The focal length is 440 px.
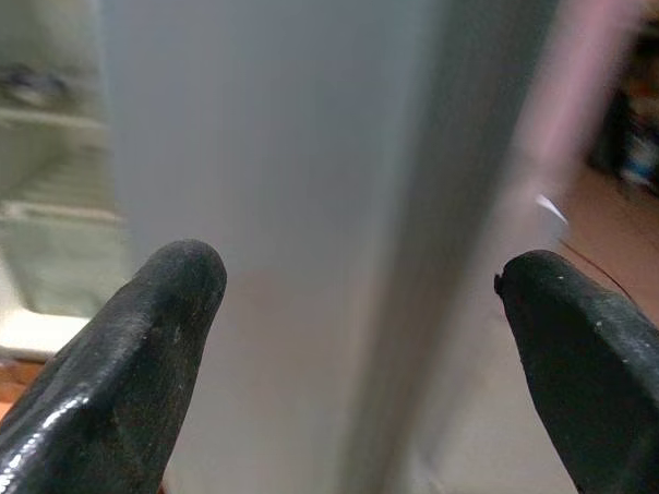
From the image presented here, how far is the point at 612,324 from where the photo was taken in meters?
0.073

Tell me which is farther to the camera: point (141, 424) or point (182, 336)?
point (182, 336)

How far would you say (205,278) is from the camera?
0.288 feet

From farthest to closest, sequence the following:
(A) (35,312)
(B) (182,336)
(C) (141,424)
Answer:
(A) (35,312) → (B) (182,336) → (C) (141,424)

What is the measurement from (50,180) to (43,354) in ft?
1.046

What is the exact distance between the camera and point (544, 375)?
8.8 centimetres

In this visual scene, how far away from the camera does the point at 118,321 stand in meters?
0.070

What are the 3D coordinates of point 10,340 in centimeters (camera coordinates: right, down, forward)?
(-58.3, 17.2, 78.3)

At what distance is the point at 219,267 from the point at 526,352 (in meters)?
0.074

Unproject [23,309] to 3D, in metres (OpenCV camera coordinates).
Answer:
(-0.589, 0.120, 0.825)

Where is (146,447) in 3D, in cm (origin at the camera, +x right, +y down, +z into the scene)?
(-2.7, 3.0, 6.4)

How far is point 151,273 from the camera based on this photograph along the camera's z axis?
7.9 centimetres

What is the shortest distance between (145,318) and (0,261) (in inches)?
35.36

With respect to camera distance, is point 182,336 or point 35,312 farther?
point 35,312

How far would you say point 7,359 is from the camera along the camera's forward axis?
78.3 cm

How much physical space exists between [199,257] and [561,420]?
0.226 feet

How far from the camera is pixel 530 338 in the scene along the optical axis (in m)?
0.087

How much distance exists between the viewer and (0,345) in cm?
77.4

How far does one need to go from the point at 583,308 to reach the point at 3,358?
968mm

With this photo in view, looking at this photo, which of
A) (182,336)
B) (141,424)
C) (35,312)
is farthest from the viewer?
(35,312)

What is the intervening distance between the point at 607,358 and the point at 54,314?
3.162 feet

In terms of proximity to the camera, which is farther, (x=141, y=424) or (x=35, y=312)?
(x=35, y=312)

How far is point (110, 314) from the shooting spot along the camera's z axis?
0.076 m
